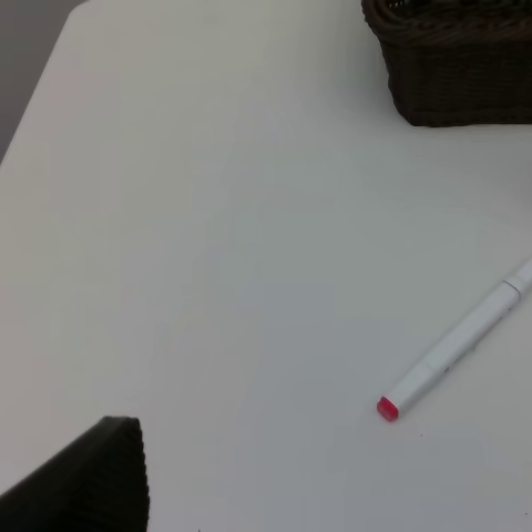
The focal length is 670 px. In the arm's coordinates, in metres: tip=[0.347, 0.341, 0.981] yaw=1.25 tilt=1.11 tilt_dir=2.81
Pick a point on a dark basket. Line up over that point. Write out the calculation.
Dark basket: at (478, 61)
Spot straight below the gripper: below the image
Error right in the image ≈ 0.092 m
Error up in the image ≈ 0.334 m
Image right, in the arm's axes = (cos(yaw), sin(yaw)) = (cos(1.25), sin(1.25)) = (0.315, 0.949)
Image up, in the arm's axes = (-sin(yaw), cos(yaw)) = (-0.949, 0.315)
Move = error right * image right + error up * image up = 0.092 * (0.315, 0.949) + 0.334 * (-0.949, 0.315) = (-0.288, 0.193) m
Goal = tip + move = (0.347, 0.341) + (-0.288, 0.193) = (0.059, 0.534) m
Length of the move = sqrt((-0.288)^2 + 0.193^2) = 0.347 m
Already lined up (within 0.02 m)? 0.347 >= 0.02, so no
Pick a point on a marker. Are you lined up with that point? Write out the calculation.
Marker: at (464, 335)
Spot straight below the gripper: below the image
Error right in the image ≈ 0.074 m
Error up in the image ≈ 0.162 m
Image right, in the arm's axes = (cos(yaw), sin(yaw)) = (cos(1.25), sin(1.25)) = (0.315, 0.949)
Image up, in the arm's axes = (-sin(yaw), cos(yaw)) = (-0.949, 0.315)
Move = error right * image right + error up * image up = 0.074 * (0.315, 0.949) + 0.162 * (-0.949, 0.315) = (-0.130, 0.121) m
Goal = tip + move = (0.347, 0.341) + (-0.130, 0.121) = (0.217, 0.462) m
Length of the move = sqrt((-0.130)^2 + 0.121^2) = 0.178 m
Lined up (within 0.02 m)? 0.178 >= 0.02, so no
